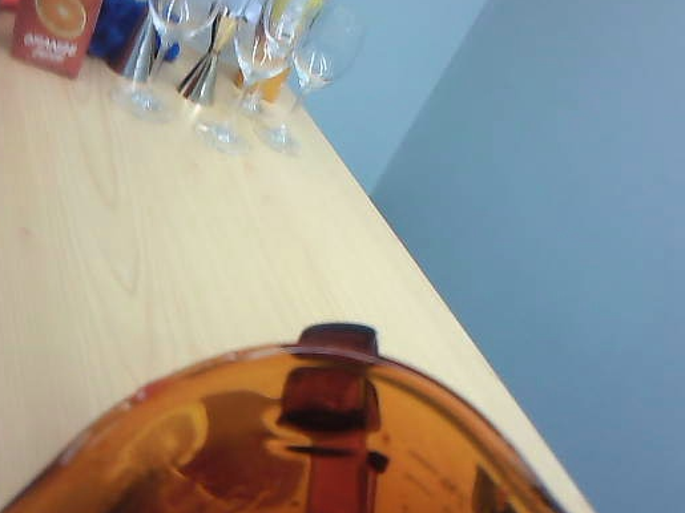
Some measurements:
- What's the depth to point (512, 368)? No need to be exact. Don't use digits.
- One hundred ninety-five centimetres.
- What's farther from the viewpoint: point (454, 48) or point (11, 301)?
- Point (454, 48).
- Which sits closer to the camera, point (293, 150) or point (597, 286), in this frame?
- Point (293, 150).
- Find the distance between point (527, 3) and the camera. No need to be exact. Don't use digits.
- Two hundred ten centimetres.
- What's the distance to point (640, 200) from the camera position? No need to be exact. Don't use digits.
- One hundred sixty-seven centimetres.
